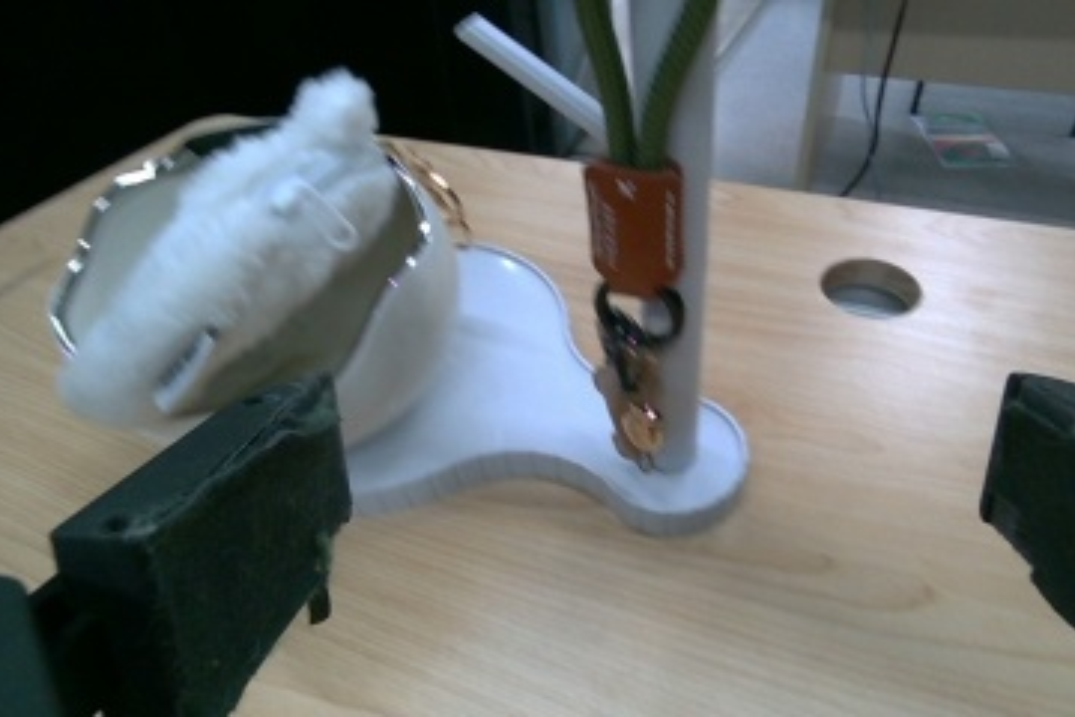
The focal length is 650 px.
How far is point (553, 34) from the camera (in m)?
1.525
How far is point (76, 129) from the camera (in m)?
0.939
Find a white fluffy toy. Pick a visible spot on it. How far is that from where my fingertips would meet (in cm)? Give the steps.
Where the fingertips would meet: pixel (662, 395), depth ≈ 11.2 cm
White fluffy toy: pixel (285, 201), depth ≈ 17.8 cm
Ahead = object depth − fingertip depth = 17.8 − 11.2 = 6.6 cm
Right of the fingertips ≈ -9.8 cm
Down from the fingertips ≈ -5.0 cm
Total distance = √(ahead² + right² + down²) = √(6.6² + (-9.8)² + (-5.0)²) = 12.8 cm
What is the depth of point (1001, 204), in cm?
150.0
